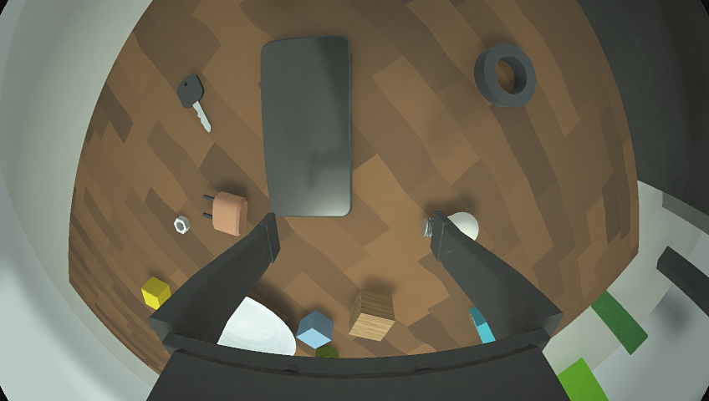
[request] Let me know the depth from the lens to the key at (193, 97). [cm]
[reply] The depth is 17.9 centimetres.
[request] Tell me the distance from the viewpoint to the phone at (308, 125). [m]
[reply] 0.184 metres, roughly.
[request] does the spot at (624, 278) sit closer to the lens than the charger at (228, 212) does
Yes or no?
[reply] no
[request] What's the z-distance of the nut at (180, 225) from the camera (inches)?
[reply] Close to 8.9 inches.
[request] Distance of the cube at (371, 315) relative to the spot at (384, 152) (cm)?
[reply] My estimate is 14.8 centimetres.
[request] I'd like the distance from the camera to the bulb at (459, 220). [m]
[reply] About 0.194 metres from the camera.
